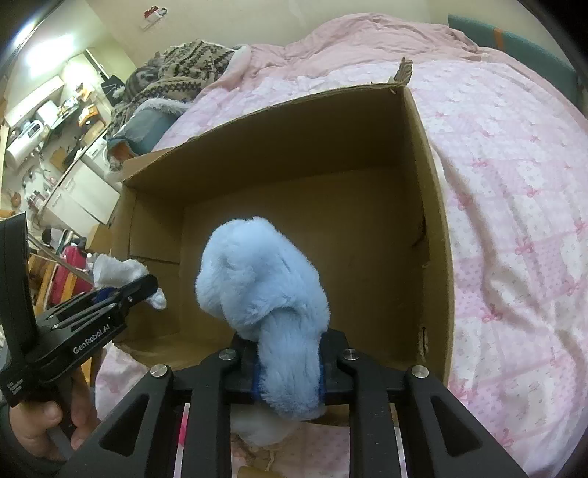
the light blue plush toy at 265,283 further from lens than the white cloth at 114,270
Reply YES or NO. NO
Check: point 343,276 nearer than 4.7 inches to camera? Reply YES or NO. NO
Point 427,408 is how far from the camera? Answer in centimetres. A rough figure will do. roughly 5 centimetres
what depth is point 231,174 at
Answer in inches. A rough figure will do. roughly 8 inches
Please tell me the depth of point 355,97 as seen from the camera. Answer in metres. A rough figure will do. roughly 0.11 metres
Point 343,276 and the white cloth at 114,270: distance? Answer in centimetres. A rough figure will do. roughly 20 centimetres
